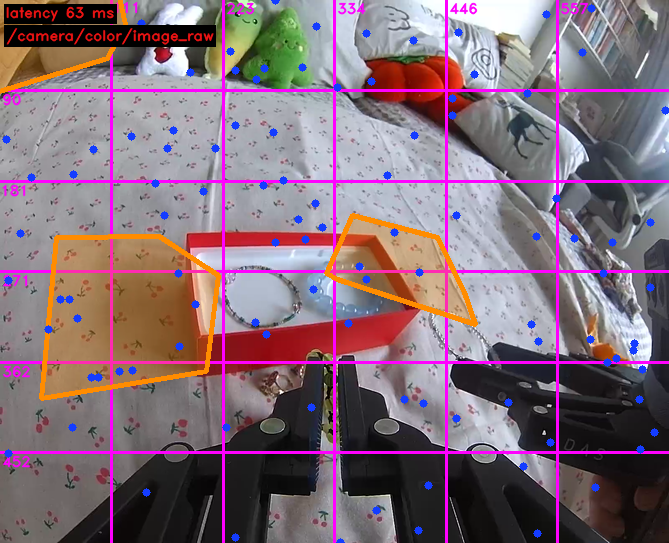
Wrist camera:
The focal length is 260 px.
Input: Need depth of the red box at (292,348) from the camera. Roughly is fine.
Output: roughly 22 cm
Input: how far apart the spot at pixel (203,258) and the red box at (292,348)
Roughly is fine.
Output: roughly 10 cm
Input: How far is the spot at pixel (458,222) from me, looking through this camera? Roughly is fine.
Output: roughly 50 cm
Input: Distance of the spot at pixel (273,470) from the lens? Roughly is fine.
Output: roughly 7 cm
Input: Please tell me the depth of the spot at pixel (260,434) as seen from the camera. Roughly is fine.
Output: roughly 7 cm
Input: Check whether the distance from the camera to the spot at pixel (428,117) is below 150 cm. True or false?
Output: true
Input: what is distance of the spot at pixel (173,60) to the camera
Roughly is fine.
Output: roughly 45 cm
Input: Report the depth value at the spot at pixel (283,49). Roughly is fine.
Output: roughly 52 cm
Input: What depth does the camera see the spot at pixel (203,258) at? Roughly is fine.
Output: roughly 23 cm
